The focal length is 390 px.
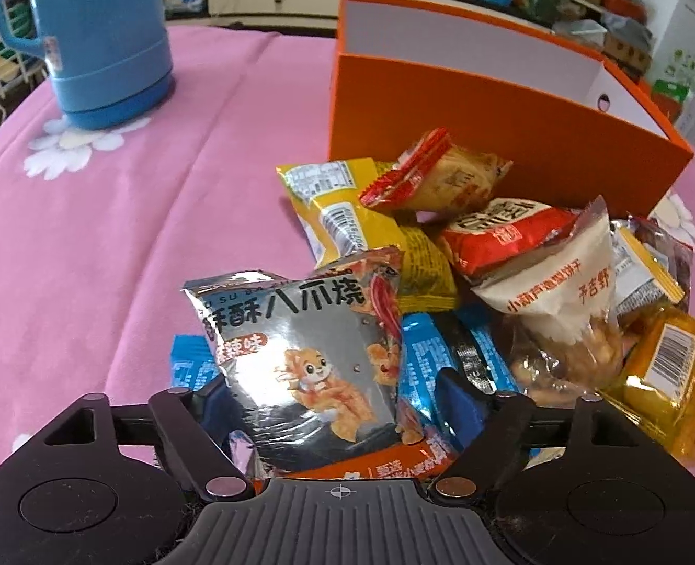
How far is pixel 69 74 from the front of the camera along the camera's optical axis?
0.24 metres

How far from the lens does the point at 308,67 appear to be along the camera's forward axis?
1.229ft

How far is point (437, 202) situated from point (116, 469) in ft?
0.62

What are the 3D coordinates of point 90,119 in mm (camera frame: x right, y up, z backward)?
(-238, 151, -282)

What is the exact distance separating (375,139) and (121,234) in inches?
6.93

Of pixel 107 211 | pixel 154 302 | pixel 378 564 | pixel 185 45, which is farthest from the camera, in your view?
pixel 185 45

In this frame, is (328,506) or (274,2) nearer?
(328,506)

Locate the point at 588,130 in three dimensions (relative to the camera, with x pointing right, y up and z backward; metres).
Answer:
(0.155, 0.098, -0.203)

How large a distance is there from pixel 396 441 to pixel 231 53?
445 mm

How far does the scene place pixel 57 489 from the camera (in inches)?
1.89

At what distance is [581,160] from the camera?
22.4 centimetres

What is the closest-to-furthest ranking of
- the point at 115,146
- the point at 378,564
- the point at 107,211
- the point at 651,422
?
the point at 378,564 < the point at 651,422 < the point at 107,211 < the point at 115,146

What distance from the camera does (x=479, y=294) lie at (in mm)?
172

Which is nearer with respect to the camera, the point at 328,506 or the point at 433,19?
the point at 328,506

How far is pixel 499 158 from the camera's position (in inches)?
8.99

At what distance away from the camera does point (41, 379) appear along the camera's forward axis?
0.17 m

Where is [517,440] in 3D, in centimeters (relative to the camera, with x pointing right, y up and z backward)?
(3.8, -3.5, -7.6)

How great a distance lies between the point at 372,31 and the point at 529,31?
0.15 meters

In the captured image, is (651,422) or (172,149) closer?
(651,422)

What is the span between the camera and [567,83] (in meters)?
0.33

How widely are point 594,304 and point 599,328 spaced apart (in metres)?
0.01

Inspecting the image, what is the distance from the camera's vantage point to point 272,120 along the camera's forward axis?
0.31m

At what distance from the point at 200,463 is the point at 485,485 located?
5.5 centimetres
